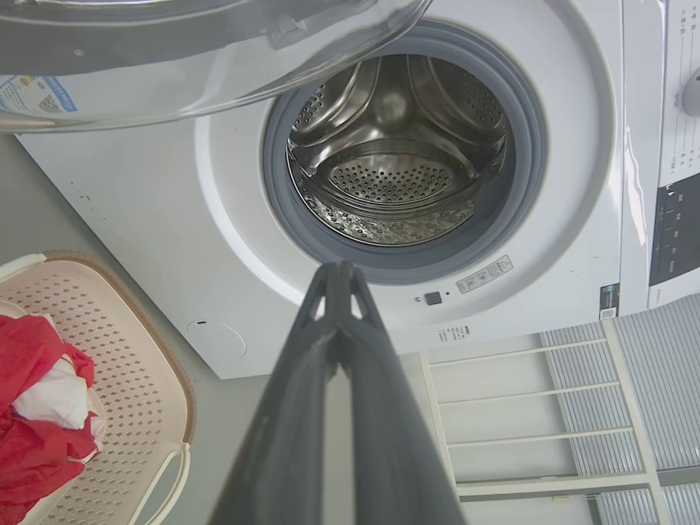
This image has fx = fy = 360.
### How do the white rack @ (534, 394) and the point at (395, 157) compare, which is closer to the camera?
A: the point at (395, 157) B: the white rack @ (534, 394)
A

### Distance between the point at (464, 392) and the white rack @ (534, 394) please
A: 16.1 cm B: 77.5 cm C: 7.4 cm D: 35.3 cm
D

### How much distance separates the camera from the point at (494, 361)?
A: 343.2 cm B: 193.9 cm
B

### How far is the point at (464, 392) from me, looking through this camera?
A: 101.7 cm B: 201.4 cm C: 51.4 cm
B

